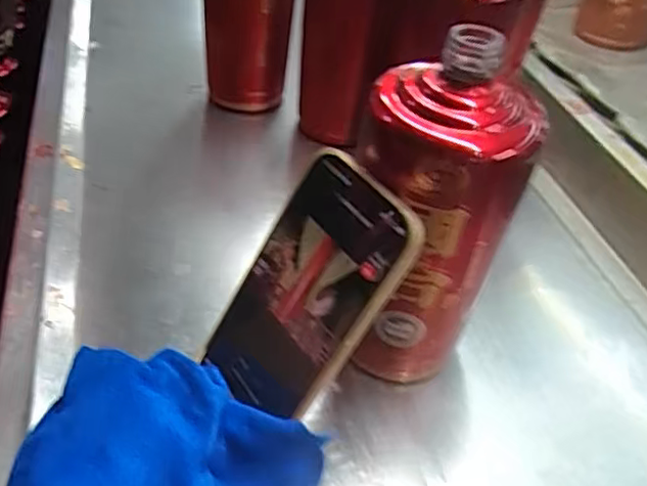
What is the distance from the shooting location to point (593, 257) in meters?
0.482

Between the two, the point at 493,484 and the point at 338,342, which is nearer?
the point at 338,342

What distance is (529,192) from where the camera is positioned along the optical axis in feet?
1.601

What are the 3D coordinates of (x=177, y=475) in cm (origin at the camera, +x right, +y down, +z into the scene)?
(-6.6, 10.4, 28.0)

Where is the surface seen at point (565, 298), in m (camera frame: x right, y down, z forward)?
(0.166, 0.038, 0.439)

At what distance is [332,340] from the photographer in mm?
300

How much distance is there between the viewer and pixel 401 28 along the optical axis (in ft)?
1.712

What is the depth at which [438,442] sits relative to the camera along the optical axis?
35.5 cm

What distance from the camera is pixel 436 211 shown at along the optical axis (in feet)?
0.946

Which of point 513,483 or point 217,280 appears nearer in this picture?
point 513,483

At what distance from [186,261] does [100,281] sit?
60 millimetres

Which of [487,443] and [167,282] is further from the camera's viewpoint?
[167,282]

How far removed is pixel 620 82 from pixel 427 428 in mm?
407

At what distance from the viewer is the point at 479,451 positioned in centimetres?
35.2

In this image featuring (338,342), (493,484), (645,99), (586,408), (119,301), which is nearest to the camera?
(338,342)

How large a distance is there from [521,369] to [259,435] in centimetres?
17.7

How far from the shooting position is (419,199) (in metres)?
0.289

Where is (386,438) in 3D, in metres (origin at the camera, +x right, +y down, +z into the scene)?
(0.036, 0.110, 0.355)

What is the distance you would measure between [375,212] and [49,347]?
0.221m

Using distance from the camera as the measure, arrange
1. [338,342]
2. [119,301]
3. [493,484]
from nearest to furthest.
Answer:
[338,342] < [493,484] < [119,301]

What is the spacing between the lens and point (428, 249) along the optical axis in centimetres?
30.0

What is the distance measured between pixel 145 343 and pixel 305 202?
147mm

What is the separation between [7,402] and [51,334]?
0.173 feet
